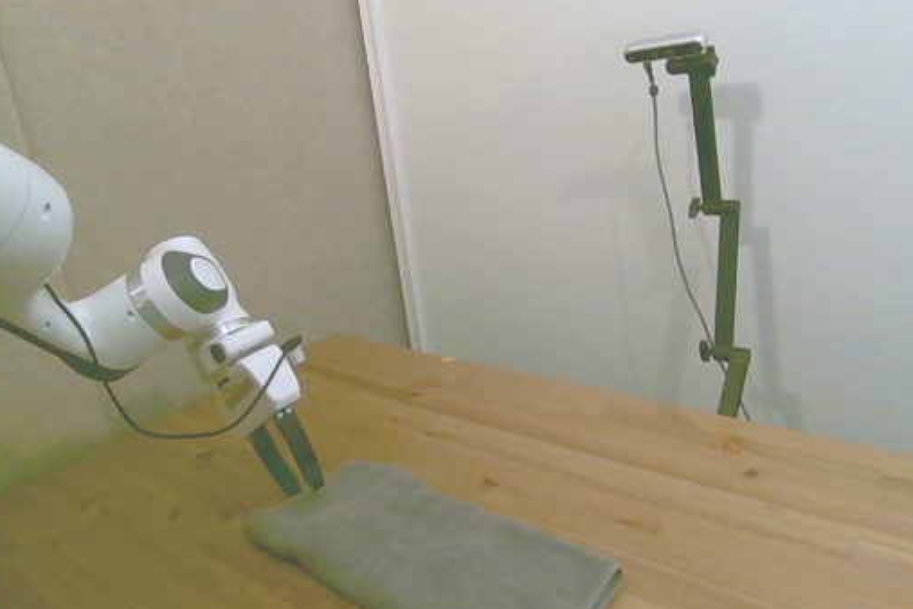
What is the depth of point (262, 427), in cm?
91.3
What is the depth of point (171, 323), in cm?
78.0
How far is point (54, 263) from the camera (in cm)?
61.3
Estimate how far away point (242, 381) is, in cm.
85.2
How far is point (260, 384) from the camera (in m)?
0.80
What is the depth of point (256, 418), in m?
0.86
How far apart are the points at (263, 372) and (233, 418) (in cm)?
15.8
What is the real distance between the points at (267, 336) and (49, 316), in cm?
22.8
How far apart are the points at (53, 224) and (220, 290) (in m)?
0.24
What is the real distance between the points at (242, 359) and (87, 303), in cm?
18.0
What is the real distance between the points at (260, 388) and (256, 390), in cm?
1.4
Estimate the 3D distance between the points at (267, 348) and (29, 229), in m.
0.31
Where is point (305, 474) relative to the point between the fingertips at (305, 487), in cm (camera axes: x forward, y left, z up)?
-4.4, -0.8, 2.9
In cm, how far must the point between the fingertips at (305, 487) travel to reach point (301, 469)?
5.5
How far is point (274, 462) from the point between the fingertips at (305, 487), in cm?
6.1
